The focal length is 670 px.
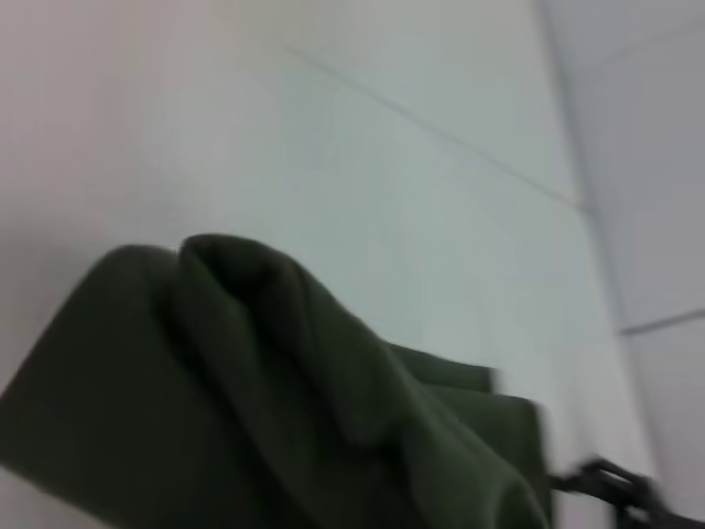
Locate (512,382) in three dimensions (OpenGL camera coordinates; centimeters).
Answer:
(14.5, -9.8, -58.0)

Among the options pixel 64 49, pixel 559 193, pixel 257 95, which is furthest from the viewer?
pixel 559 193

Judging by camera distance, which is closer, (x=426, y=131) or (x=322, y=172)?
(x=322, y=172)

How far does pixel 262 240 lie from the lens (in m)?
0.384

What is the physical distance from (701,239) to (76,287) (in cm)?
80.4

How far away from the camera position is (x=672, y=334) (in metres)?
0.862

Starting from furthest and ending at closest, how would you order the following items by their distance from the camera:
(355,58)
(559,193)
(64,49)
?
(559,193) → (355,58) → (64,49)

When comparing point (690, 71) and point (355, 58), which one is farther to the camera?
point (690, 71)

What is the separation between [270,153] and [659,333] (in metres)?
0.661

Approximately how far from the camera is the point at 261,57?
0.437 meters

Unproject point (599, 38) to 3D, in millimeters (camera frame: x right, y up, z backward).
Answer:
(362, 329, -963)

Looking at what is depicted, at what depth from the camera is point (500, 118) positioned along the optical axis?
75.0 centimetres

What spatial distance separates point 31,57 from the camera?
0.304m

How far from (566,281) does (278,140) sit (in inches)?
18.05

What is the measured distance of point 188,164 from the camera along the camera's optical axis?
35.8cm

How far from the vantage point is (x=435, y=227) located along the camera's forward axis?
21.83 inches

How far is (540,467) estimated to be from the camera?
1.802 ft

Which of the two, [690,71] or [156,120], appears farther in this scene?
[690,71]

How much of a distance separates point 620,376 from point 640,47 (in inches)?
17.79

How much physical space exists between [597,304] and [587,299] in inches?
1.08

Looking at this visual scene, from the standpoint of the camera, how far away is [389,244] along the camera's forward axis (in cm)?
49.1

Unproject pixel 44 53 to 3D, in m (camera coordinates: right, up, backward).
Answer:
(-0.137, 0.099, -0.311)

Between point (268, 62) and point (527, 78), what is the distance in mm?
517
